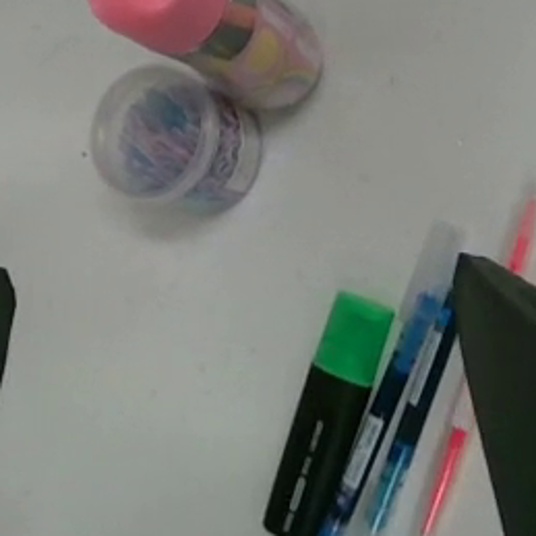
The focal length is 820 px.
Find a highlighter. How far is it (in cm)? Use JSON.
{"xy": [330, 417], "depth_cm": 32.9}
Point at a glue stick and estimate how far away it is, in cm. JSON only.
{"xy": [205, 19], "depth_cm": 28.2}
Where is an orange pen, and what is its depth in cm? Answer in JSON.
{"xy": [445, 474], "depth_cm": 31.4}
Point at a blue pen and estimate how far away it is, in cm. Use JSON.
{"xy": [402, 406], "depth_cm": 32.7}
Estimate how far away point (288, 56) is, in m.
0.338
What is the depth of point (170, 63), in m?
0.406
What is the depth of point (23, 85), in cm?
44.7
